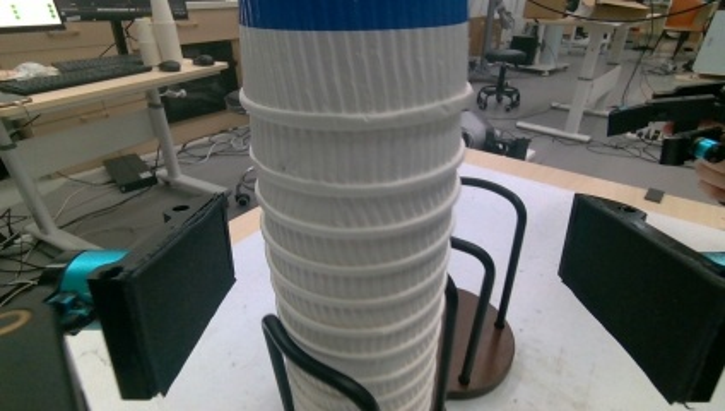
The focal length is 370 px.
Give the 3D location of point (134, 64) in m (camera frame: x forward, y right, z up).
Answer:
(1.441, -0.894, 0.552)

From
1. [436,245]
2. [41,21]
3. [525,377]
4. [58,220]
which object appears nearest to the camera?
[436,245]

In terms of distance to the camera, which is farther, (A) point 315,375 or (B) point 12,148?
(B) point 12,148

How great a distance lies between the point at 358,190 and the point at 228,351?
258 millimetres

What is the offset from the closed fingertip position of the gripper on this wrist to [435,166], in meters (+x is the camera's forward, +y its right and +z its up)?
(0.002, 0.013, 0.019)

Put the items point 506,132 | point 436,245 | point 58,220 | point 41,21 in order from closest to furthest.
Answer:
point 436,245
point 41,21
point 58,220
point 506,132

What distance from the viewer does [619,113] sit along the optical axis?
35.0cm

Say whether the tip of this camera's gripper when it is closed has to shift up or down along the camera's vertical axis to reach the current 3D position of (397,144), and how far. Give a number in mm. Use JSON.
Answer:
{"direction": "up", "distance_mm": 25}

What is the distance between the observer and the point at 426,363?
17.2 cm

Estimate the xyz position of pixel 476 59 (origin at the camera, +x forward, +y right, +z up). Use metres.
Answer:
(3.720, 1.140, 1.471)

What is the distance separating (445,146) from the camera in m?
0.12

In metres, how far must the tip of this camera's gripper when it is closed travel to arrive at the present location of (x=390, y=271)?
0.02

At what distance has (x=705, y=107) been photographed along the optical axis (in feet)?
1.06

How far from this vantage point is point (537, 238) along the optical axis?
0.44m

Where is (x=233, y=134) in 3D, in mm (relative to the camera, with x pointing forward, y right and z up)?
(2688, -939, 515)

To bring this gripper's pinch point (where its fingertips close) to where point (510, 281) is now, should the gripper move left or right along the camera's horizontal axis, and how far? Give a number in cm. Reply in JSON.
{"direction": "right", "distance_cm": 10.4}

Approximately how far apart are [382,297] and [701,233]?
1.670 ft

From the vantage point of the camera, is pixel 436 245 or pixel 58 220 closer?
pixel 436 245

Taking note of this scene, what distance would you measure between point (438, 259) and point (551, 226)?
14.88 inches

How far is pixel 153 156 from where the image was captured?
2288 millimetres

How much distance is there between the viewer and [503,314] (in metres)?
0.30

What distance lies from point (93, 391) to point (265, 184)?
0.27 metres

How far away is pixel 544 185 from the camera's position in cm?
55.6

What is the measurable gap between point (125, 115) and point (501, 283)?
6.002 ft

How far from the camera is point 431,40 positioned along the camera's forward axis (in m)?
0.10

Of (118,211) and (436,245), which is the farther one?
(118,211)

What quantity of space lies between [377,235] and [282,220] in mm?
31
